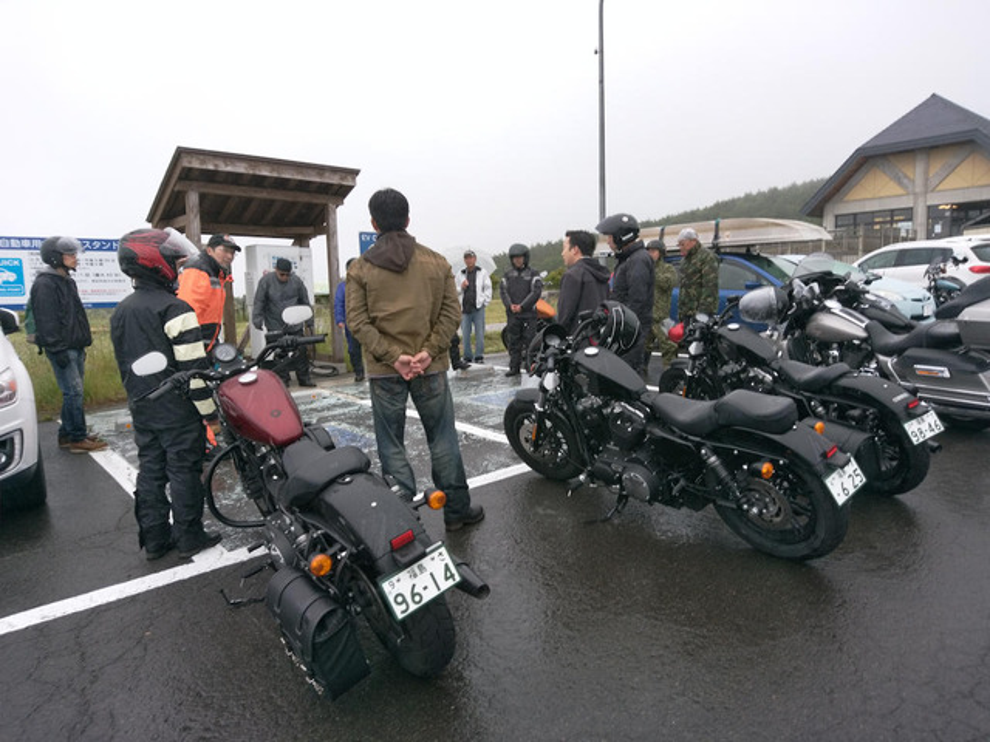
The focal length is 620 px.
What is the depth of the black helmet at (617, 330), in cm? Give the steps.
Edges: (619, 302), (619, 353)
Real span ≈ 32.8 cm
Span in pixels = 353 − 302 = 51 px
Distance from the camera = focal length × real span ÷ span in pixels = 620 × 32.8 ÷ 51 = 398.7 cm
